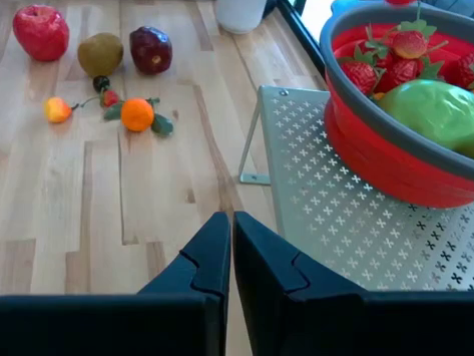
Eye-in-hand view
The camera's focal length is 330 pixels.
Q1. Report the depth value at the dark red fruit near 151,48. Measure in mm. Reply in plain English.
A1. The distance between the lens and the dark red fruit near 151,48 is 486 mm.

Q2. The kiwi near 100,50 is how far from the camera? Measure in mm. Reply in plain English.
A2. The z-distance from the camera to the kiwi near 100,50 is 477 mm.

Q3. How wide is the orange fruit near 138,113 from the gripper's point of view? Measure in mm. Reply in plain English.
A3. Width-wise, the orange fruit near 138,113 comes in at 42 mm.

Q4. How distant is the orange fruit near 138,113 from the kiwi near 100,50? Measure in mm. Reply in plain English.
A4. The kiwi near 100,50 and the orange fruit near 138,113 are 132 mm apart.

Q5. What's the actual width across the dark red fruit near 151,48? Measure in mm. Reply in plain English.
A5. The dark red fruit near 151,48 is approximately 61 mm in width.

Q6. Could a parallel gripper set to 90 mm close around the kiwi near 100,50?
A6. yes

Q7. From the camera, how far is the orange fruit near 138,113? Measure in mm. Reply in plain English.
A7. From where the picture was taken, the orange fruit near 138,113 is about 426 mm away.

